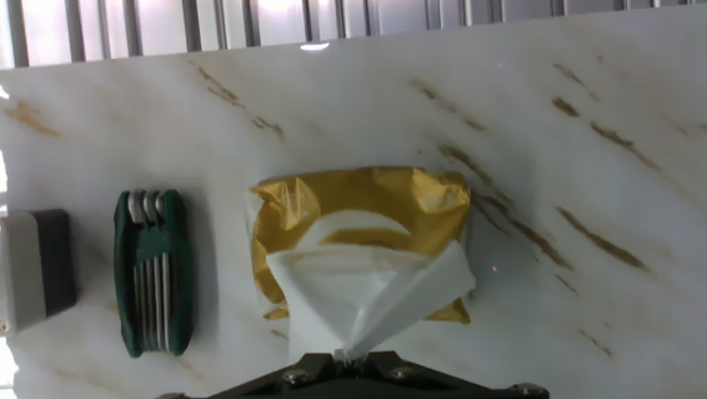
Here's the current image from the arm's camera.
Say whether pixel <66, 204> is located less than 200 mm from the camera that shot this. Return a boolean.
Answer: false
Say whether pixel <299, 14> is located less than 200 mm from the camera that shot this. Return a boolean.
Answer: false
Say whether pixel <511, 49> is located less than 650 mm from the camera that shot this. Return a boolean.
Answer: true
